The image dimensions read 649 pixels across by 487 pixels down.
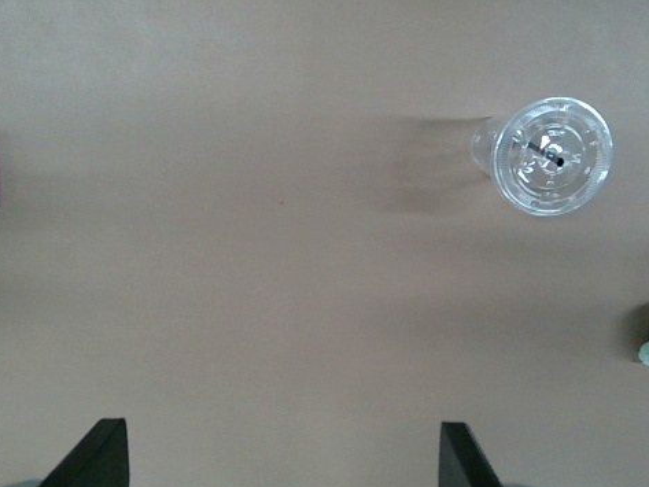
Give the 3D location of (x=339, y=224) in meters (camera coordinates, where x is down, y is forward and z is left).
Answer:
(-0.022, 0.597, -0.017)

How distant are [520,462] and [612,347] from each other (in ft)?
0.615

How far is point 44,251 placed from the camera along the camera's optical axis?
1.981 ft

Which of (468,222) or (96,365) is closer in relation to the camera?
(468,222)

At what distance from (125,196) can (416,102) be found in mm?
334

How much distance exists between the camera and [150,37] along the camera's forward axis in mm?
546

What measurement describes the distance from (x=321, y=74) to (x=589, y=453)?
574mm

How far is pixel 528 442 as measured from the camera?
0.670 meters

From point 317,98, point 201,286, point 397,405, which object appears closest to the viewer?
point 317,98

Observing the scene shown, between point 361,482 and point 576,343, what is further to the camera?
point 361,482

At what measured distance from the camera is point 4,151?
0.575 metres

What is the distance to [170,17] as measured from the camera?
541 mm

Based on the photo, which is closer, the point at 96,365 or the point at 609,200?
the point at 609,200

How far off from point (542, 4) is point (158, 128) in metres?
0.421

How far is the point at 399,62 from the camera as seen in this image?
55.4 cm

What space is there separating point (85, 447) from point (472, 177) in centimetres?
52.1

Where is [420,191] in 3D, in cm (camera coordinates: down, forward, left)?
(-5.8, 58.9, -10.6)

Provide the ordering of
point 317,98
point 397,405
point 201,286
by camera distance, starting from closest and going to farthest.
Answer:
point 317,98
point 201,286
point 397,405

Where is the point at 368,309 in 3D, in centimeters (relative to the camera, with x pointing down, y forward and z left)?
(7.7, 62.4, -5.1)

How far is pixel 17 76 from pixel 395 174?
1.365 feet

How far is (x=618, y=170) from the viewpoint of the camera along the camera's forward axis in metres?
0.584

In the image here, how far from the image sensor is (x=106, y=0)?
0.537 meters

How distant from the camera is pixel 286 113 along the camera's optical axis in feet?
1.858
